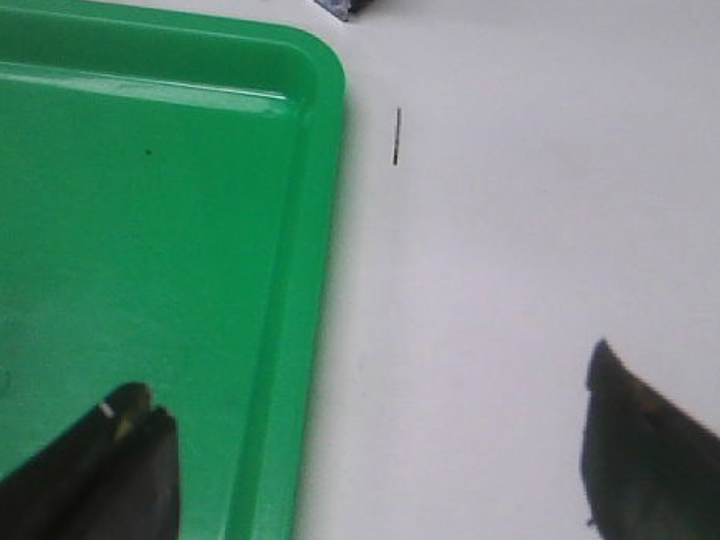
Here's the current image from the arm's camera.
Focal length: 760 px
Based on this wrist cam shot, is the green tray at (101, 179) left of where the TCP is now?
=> Yes
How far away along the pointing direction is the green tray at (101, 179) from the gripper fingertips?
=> 10.1 inches
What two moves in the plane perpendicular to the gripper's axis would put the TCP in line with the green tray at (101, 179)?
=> Left by 5.1 inches, then down by 1.5 inches
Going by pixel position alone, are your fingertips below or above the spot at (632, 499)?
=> Above
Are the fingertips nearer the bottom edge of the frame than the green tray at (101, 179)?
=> Yes
